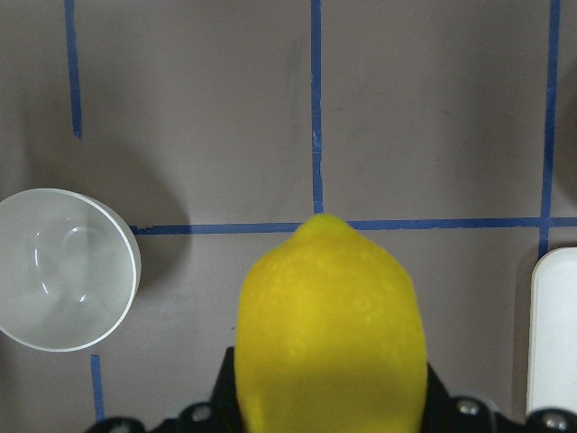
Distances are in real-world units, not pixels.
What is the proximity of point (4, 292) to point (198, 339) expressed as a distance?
193mm

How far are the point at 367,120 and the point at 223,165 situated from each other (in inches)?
6.06

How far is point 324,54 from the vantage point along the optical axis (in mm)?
417

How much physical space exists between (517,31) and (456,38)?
0.060 metres

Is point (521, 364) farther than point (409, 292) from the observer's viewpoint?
Yes

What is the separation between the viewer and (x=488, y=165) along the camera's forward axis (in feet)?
1.414

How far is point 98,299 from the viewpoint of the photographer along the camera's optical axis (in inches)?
17.76

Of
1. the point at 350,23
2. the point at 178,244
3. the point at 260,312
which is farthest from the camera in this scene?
the point at 178,244

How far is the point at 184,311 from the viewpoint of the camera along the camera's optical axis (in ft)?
1.486

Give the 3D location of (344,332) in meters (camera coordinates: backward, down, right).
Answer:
(-0.119, 0.033, 0.015)

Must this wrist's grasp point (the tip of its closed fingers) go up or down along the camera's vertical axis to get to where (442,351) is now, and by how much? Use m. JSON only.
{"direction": "down", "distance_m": 0.090}

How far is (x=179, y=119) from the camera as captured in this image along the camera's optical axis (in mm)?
425

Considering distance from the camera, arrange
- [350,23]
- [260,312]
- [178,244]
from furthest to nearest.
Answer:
[178,244]
[350,23]
[260,312]

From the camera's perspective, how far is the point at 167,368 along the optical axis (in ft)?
1.515

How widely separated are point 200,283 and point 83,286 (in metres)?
0.126

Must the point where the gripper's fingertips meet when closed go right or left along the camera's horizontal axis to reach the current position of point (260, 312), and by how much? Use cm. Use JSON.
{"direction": "left", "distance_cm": 2.1}

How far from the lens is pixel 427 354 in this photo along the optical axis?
458mm

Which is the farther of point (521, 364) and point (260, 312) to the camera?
point (521, 364)

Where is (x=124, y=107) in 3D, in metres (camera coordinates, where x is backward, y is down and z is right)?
(-0.424, -0.110, -0.167)

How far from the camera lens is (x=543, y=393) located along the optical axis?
0.460 metres

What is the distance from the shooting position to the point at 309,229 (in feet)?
0.492

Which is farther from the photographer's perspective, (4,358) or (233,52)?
(4,358)

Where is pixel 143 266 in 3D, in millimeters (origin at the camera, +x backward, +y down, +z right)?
(-447, 53, -156)

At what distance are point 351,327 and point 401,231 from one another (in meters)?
0.336

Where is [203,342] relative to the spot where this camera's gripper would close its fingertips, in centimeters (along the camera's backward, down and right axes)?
(-29.7, 8.0, -10.7)

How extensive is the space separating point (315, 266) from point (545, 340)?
0.437 metres

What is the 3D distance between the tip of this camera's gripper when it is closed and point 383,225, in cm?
29.6
